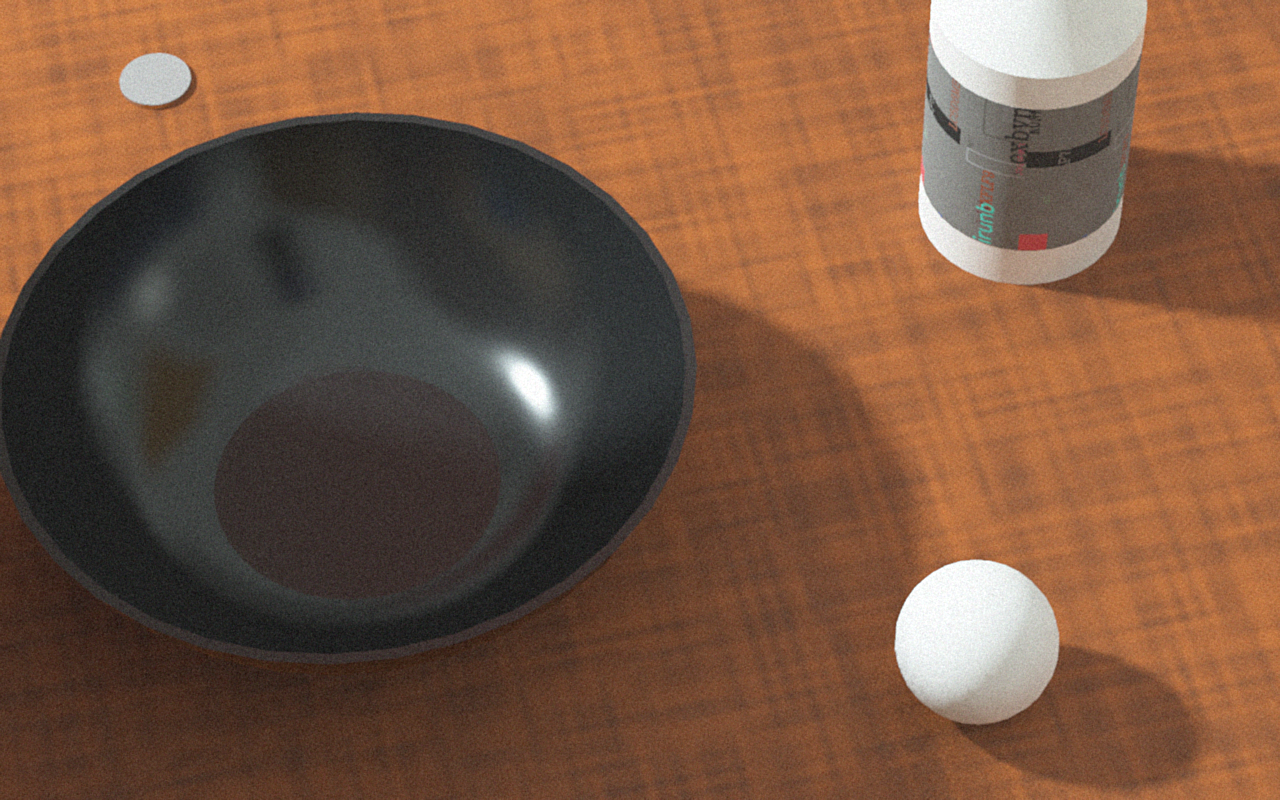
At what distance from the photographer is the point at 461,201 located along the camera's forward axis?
1070 millimetres

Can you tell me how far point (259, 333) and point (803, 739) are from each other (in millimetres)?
201

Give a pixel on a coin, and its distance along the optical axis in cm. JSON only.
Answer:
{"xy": [155, 81], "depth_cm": 114.6}

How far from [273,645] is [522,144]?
0.163 meters

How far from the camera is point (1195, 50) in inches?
45.26

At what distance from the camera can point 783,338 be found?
1.082 meters

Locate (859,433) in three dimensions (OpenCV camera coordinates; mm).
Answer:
(62, 9, 1060)

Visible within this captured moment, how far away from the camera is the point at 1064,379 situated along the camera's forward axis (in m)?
1.071

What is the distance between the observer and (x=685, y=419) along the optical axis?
0.997m

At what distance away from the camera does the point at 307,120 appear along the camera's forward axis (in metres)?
1.065

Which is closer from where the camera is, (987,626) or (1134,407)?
(987,626)

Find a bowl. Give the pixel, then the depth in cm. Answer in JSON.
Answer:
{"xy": [344, 391], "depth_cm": 106.7}

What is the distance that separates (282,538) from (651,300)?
0.395ft

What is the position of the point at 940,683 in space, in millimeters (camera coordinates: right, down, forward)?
(78, 73, 973)

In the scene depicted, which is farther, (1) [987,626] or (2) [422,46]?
(2) [422,46]

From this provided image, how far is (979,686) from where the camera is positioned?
97.0 cm

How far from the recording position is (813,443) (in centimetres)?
105.8

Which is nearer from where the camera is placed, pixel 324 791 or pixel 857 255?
pixel 324 791

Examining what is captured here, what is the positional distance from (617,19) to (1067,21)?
0.615 ft
